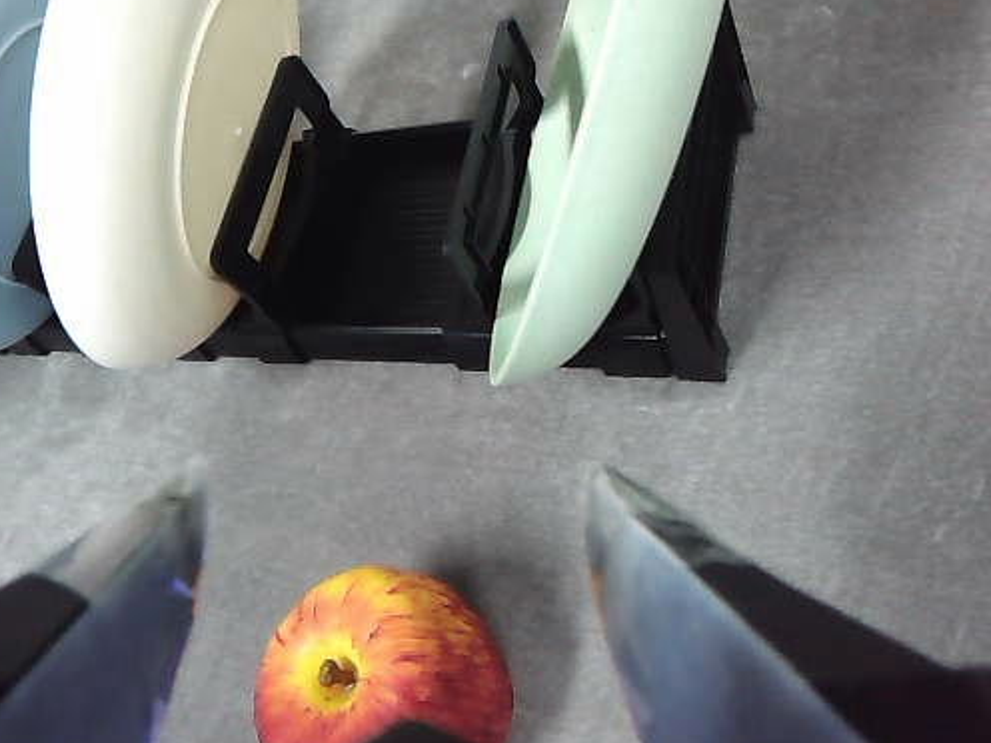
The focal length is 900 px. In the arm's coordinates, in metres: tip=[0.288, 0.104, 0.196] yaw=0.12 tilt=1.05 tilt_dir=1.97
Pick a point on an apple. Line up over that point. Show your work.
Apple: at (380, 682)
Spot straight below the gripper: (651, 732)
Gap right in the image ~ -0.060 m
Gap up in the image ~ 0.005 m
Image right, in the arm's axes = (cos(yaw), sin(yaw)) = (cos(0.12), sin(0.12)) = (0.993, 0.120)
Image up, in the arm's axes = (-sin(yaw), cos(yaw)) = (-0.120, 0.993)
Move = gap right * image right + gap up * image up = -0.060 * (0.993, 0.120) + 0.005 * (-0.120, 0.993) = (-0.060, -0.002) m
Goal = tip + move = (0.288, 0.104) + (-0.060, -0.002) = (0.228, 0.102) m
Length of the move = sqrt((-0.060)**2 + (-0.002)**2) = 0.060 m
Already lined up (within 0.02 m)? 0.060 >= 0.02, so no
